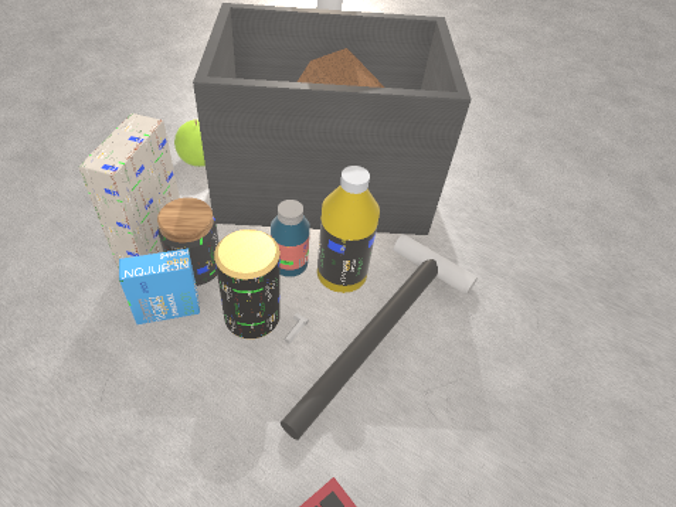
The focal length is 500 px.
Behind the box @ [159, 286], at a greater camera distance, sits point [294, 0], by 636 mm.
In camera coordinates, the can @ [248, 282] has a depth of 492 mm.
Behind the bottle @ [291, 237], at a greater camera distance, sits point [258, 51], by 105 mm.
The camera's distance to point [339, 257] comes out to 579 mm.
Point [410, 71] is at a depth of 716 mm.
In camera coordinates, point [148, 266] has a depth of 523 mm.
Point [274, 16] appears at a camera distance of 652 mm.
